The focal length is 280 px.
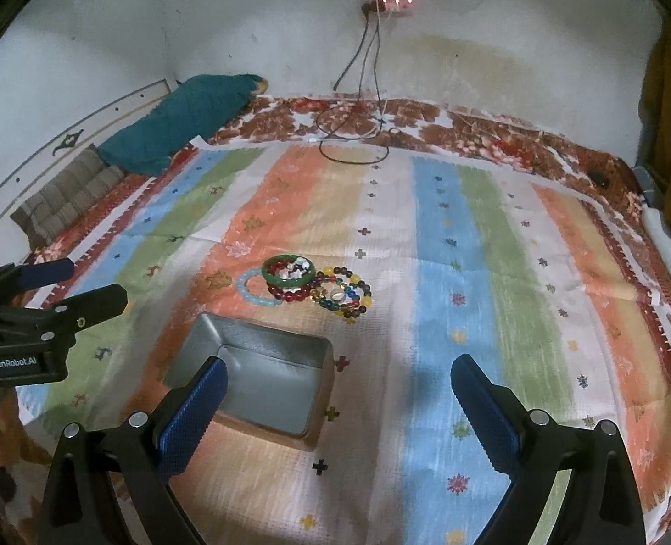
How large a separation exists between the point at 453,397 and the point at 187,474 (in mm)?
283

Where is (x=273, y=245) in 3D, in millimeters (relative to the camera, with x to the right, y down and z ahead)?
(-96, -42, 427)

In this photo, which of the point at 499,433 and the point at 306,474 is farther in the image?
the point at 306,474

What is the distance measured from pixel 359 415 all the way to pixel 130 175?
896 millimetres

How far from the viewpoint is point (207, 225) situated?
0.464 metres

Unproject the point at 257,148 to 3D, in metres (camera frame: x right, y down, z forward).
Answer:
(-0.212, -0.337, 0.698)

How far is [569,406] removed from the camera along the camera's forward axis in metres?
0.222

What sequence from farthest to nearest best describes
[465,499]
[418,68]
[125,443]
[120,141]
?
[418,68]
[120,141]
[465,499]
[125,443]

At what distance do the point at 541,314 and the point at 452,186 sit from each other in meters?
0.340

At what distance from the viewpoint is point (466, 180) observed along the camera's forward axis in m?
0.583

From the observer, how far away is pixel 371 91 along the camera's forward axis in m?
0.871

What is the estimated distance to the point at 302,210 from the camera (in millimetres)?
488

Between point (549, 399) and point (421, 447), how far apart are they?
0.559ft

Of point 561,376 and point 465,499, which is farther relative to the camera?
point 561,376

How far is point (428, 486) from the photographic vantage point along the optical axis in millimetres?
192

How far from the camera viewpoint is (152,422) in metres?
0.063

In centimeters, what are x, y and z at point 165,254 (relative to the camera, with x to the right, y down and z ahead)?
(-28.8, -3.2, 41.6)

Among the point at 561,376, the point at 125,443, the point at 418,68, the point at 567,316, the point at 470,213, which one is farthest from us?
the point at 418,68

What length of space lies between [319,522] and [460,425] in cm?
16.5

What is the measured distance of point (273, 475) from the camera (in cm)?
20.4

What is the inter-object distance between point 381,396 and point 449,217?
349mm

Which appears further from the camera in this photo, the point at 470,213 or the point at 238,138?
the point at 238,138

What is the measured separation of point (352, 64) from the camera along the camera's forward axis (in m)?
0.809
